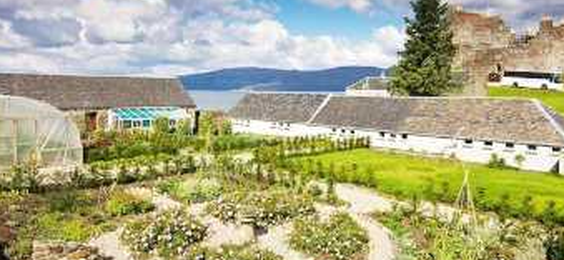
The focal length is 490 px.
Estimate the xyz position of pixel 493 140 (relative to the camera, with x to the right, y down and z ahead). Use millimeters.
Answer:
(12276, 621, 27898)

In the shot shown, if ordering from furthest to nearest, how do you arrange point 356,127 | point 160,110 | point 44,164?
1. point 160,110
2. point 356,127
3. point 44,164

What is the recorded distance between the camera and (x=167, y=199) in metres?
20.0

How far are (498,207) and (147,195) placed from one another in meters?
13.5

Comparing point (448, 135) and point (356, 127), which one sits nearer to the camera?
point (448, 135)

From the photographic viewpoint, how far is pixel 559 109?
128ft

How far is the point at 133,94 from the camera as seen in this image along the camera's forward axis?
145 ft

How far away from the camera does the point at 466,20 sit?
5510 centimetres

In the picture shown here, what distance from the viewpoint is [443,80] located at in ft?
138

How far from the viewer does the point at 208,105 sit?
59.1 m

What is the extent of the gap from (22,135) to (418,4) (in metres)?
32.8

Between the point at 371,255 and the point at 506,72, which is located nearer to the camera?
the point at 371,255

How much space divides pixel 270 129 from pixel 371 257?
29.5 metres

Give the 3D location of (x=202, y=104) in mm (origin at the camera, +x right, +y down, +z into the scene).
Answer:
(-10623, -3485, 65322)

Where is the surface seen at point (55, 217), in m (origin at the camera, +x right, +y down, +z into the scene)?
(-7.31, 2.82, 16.11)

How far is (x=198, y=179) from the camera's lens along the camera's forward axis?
71.9 feet

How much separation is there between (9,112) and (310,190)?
15048 millimetres

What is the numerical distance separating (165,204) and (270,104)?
2688 centimetres

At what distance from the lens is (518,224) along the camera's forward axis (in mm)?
16226

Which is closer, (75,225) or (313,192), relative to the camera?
(75,225)

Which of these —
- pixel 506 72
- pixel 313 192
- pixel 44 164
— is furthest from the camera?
pixel 506 72

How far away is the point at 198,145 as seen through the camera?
33633mm

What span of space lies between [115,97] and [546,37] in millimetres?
44974
